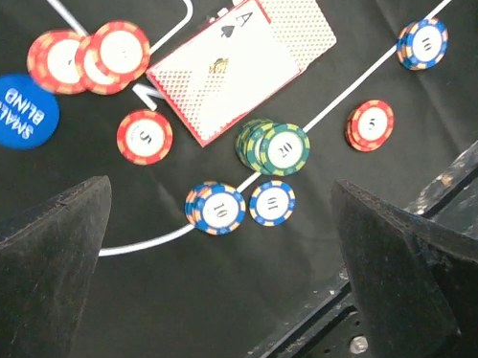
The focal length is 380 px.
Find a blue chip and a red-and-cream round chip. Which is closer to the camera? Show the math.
Blue chip: at (273, 199), depth ≈ 30.9 cm
Red-and-cream round chip: at (146, 132), depth ≈ 27.2 cm
Comparison: 27.2 < 30.9
Closer: red-and-cream round chip
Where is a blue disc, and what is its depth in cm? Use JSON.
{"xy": [17, 113], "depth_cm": 24.6}
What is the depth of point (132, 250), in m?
0.293
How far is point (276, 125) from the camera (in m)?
0.277
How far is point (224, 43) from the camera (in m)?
0.254
